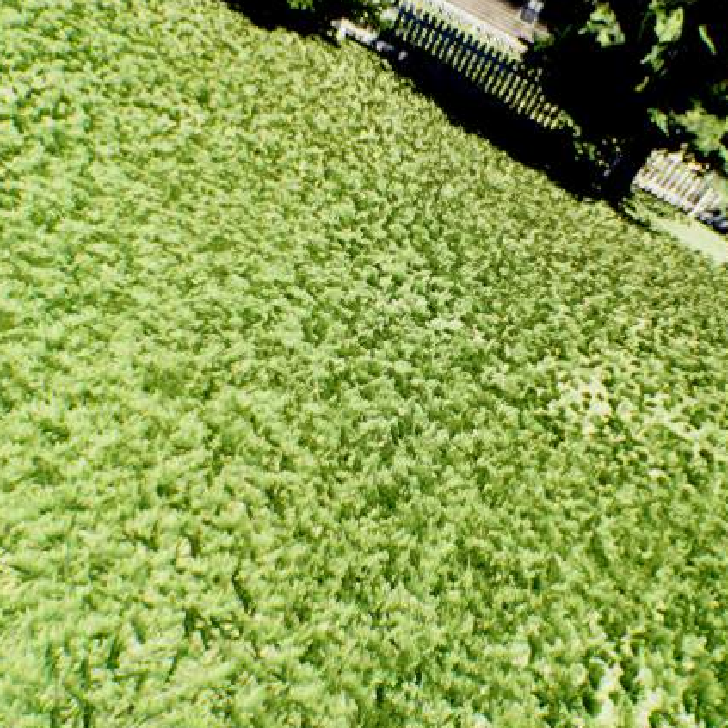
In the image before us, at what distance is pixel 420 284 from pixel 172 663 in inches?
132

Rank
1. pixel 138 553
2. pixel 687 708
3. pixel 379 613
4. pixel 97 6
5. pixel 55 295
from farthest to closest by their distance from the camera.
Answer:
pixel 97 6 > pixel 55 295 > pixel 687 708 > pixel 379 613 > pixel 138 553

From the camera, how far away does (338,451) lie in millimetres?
3071

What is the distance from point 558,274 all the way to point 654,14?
4.72 meters

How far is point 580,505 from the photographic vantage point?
3417 mm

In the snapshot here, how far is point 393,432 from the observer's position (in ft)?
10.9

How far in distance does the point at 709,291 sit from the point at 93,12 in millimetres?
9622

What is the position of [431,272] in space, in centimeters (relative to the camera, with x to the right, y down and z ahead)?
(65, -87, 506)

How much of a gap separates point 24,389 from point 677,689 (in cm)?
337

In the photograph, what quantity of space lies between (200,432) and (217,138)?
12.3 ft

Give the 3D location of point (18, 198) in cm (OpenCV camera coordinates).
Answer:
(-221, -109, 372)

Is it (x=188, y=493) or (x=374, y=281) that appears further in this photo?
(x=374, y=281)

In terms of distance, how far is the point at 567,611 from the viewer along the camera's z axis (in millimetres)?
2897

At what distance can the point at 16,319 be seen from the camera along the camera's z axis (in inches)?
115

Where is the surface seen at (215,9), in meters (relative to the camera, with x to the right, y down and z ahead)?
(-2.62, -6.36, 9.50)

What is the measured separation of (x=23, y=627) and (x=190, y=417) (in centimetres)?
105

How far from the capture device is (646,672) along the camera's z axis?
281 cm

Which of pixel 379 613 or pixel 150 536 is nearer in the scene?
pixel 150 536

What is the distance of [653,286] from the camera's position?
745 cm

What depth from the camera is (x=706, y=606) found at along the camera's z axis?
3196 millimetres

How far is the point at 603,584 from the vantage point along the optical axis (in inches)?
120

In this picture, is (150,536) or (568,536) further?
(568,536)

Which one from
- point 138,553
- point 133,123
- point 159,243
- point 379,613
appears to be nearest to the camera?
point 138,553
